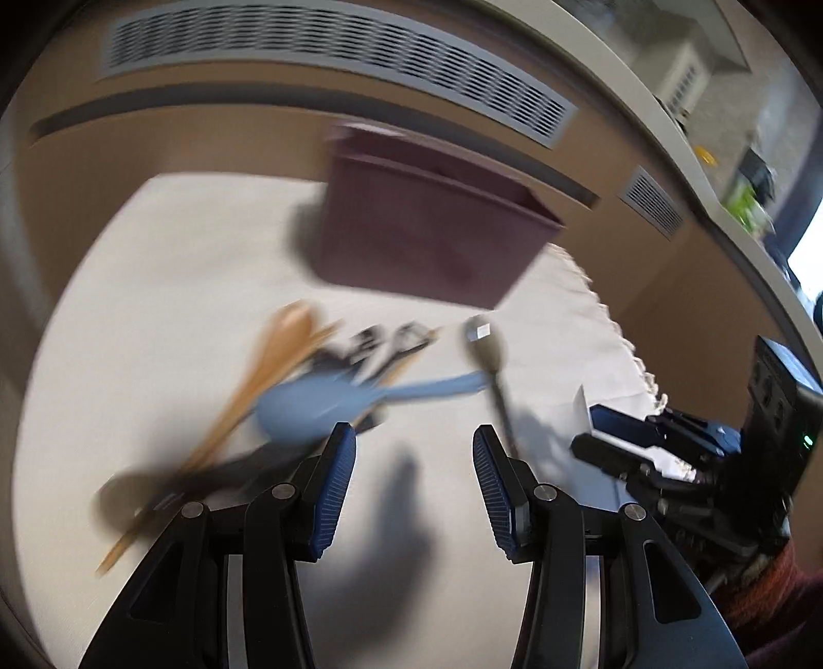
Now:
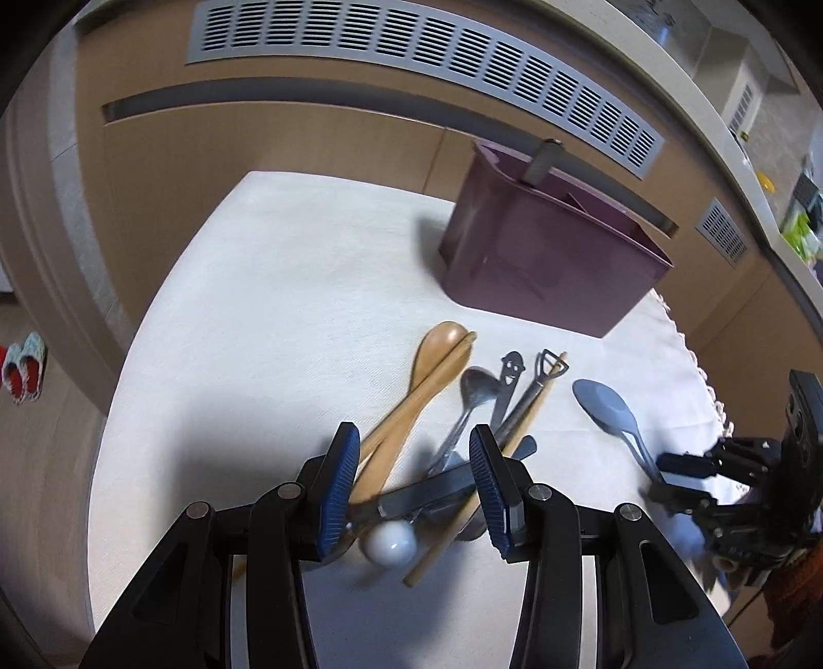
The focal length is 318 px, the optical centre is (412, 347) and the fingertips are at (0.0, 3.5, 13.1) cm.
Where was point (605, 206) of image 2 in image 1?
[489, 174]
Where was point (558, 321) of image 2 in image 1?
[438, 294]
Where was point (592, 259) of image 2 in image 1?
[469, 227]
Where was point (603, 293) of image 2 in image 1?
[486, 261]
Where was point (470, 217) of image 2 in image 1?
[329, 198]
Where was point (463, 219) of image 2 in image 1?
[327, 201]
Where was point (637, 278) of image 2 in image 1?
[523, 244]
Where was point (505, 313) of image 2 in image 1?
[378, 290]
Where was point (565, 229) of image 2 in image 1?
[432, 200]
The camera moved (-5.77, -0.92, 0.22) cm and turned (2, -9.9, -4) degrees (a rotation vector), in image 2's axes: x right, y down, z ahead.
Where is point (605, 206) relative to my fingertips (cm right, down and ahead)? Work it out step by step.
In image 1: (489, 174)
Lens distortion: too large to triangulate
Estimated depth ≈ 23.6 cm
Right of the camera ≈ 18.1 cm
Down from the camera ≈ -13.2 cm
Offset = (right, down, depth) - fingertips = (18.1, -13.2, 23.6) - (0.0, 3.5, 13.1) = (18.1, -16.7, 10.5) cm
Between the fingers? no
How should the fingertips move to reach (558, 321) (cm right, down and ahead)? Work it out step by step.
In image 1: (438, 294)
Lens distortion: too large to triangulate
Estimated depth ≈ 25.0 cm
Right of the camera ≈ 12.4 cm
Down from the camera ≈ -2.2 cm
Offset = (right, down, depth) - fingertips = (12.4, -2.2, 25.0) - (0.0, 3.5, 13.1) = (12.4, -5.7, 11.9) cm
Between the fingers? no
